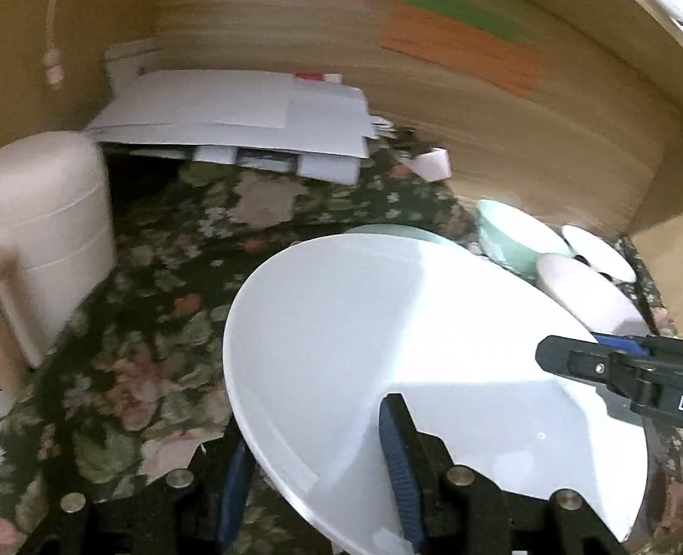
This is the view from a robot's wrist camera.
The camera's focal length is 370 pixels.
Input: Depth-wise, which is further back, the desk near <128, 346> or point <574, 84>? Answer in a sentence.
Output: Point <574, 84> is farther.
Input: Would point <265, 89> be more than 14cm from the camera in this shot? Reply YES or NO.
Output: YES
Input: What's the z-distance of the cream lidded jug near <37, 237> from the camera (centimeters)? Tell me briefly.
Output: Somewhere near 12.5cm.
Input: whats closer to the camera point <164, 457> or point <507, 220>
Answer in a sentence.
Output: Point <164, 457> is closest.
